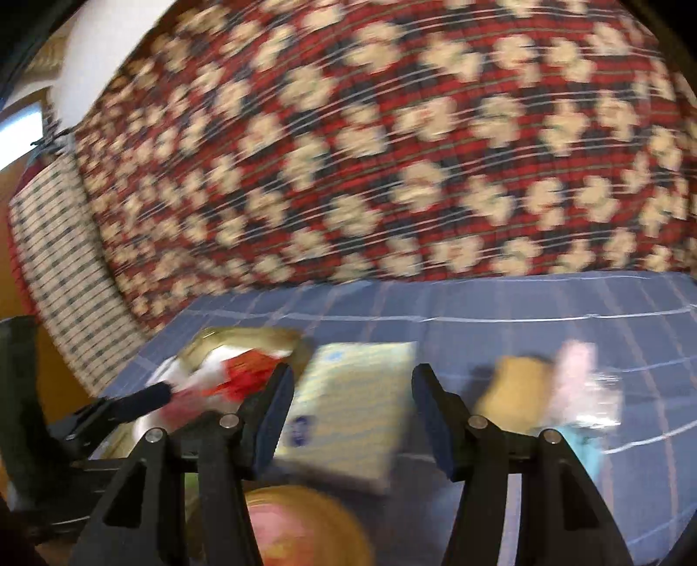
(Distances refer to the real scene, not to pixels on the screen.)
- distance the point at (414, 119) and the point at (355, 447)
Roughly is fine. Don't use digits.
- Thirty-five centimetres.
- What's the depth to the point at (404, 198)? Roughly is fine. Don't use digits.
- Thirty-five centimetres.
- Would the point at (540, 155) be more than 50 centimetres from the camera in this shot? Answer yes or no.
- No.
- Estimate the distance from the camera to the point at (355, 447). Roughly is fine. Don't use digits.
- Sixteen centimetres.
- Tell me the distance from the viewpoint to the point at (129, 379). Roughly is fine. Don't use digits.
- Thirty-nine centimetres.
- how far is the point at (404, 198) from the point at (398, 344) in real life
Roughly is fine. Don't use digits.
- Twenty-two centimetres.
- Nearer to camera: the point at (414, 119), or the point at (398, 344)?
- The point at (398, 344).
